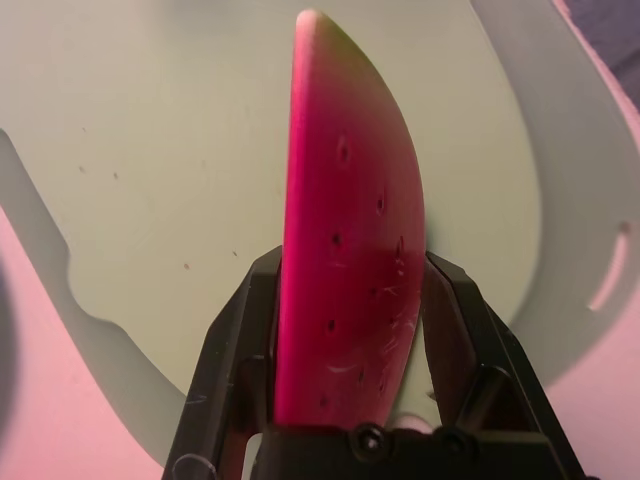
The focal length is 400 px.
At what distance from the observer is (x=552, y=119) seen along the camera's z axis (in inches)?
4.93

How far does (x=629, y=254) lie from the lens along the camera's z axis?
0.12 m

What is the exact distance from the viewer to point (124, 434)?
0.17m

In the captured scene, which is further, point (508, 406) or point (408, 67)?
point (408, 67)

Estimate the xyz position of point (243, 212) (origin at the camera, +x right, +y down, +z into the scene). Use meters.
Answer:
(-0.030, -0.012, 0.154)

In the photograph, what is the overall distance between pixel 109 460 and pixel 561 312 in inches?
7.70

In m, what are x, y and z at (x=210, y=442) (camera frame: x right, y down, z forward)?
(-0.017, 0.032, 0.063)

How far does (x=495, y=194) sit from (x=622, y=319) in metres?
0.06

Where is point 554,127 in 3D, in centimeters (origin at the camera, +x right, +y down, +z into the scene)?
(7.5, -3.7, 12.5)

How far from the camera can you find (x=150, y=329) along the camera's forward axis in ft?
0.56

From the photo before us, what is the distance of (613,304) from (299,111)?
12.1 cm

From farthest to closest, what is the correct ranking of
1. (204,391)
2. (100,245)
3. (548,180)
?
(100,245) > (548,180) > (204,391)

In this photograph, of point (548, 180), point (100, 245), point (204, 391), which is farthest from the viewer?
point (100, 245)

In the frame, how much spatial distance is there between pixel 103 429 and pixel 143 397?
0.089ft

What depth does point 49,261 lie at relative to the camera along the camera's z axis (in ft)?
0.61

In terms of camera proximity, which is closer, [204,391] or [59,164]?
[204,391]

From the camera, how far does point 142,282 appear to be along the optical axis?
0.17 m

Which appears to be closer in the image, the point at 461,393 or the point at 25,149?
the point at 461,393

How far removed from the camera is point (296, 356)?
0.08m

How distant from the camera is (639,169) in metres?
0.12

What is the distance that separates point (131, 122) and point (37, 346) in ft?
0.38

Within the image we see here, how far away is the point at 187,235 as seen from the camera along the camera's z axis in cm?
16.2

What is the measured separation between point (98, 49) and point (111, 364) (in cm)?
13.8
